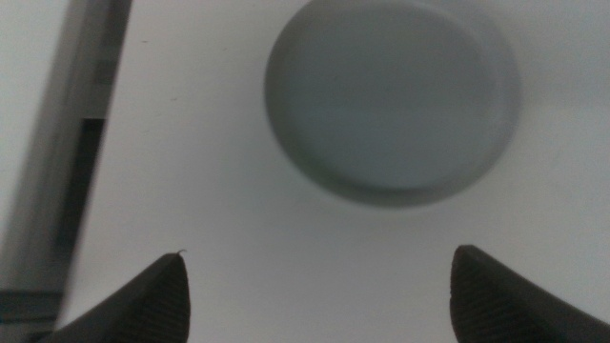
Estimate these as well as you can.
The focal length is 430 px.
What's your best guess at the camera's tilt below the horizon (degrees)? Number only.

72

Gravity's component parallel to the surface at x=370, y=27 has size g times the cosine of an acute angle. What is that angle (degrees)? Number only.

90

